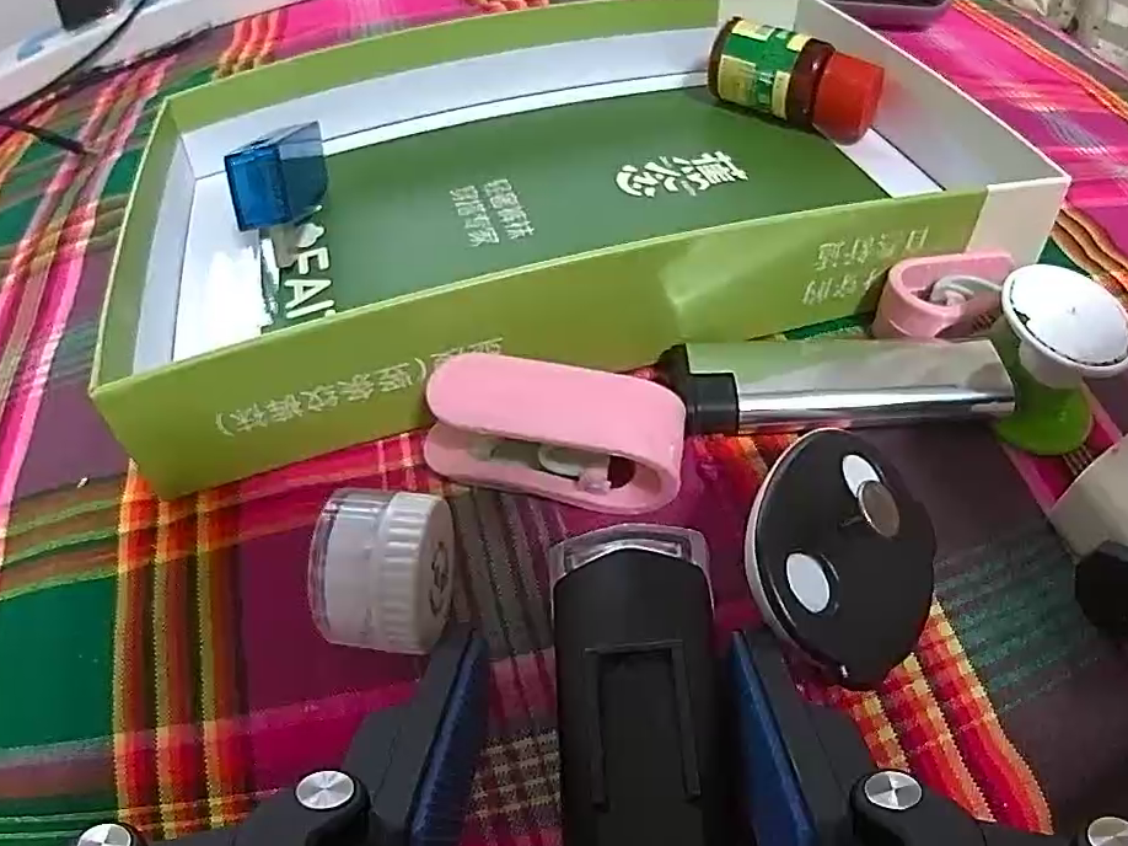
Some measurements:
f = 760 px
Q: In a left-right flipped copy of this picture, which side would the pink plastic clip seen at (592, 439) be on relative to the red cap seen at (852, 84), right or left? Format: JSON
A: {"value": "right"}
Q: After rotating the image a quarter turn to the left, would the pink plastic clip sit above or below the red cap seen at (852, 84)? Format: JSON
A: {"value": "below"}
